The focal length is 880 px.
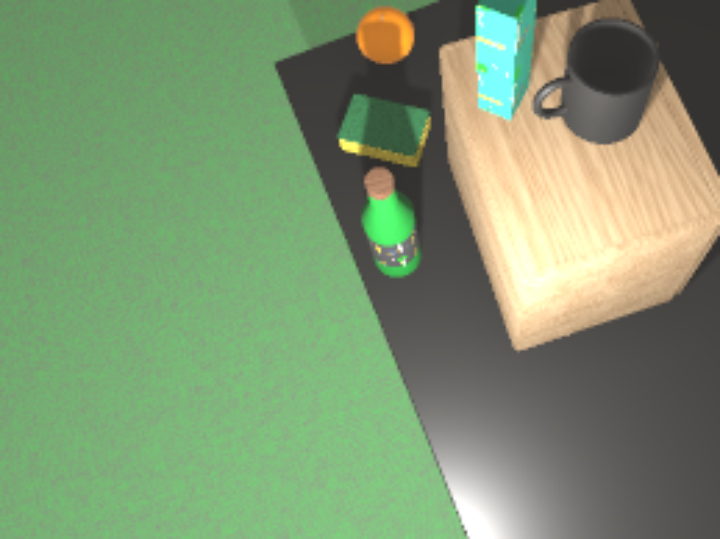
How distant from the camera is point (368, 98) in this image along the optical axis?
1180mm

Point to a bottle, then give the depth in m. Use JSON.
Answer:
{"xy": [390, 226], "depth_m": 0.991}

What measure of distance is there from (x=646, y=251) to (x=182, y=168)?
4.794 ft

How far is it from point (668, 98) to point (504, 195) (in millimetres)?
203

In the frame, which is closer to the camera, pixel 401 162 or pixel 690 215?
pixel 690 215

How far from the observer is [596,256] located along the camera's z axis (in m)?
0.823

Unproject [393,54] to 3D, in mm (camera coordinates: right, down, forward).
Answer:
(44, -294, 1189)

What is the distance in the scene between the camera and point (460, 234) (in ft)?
3.751

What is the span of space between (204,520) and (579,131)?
1283mm

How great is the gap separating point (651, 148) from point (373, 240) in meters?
0.336

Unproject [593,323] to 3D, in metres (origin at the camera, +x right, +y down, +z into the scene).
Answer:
(0.283, 0.066, 1.073)

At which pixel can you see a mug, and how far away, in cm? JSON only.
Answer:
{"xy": [607, 68], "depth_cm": 87.0}

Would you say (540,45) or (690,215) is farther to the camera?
(540,45)

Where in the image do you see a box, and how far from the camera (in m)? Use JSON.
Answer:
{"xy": [504, 40], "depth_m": 0.747}

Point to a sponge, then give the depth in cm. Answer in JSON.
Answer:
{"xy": [385, 129], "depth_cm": 116.2}

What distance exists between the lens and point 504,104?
2.801 ft

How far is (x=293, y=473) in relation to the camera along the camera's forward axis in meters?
1.869

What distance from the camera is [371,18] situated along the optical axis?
1.182 meters

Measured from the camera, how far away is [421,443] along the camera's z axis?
6.077 ft

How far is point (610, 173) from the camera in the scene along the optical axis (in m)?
0.848
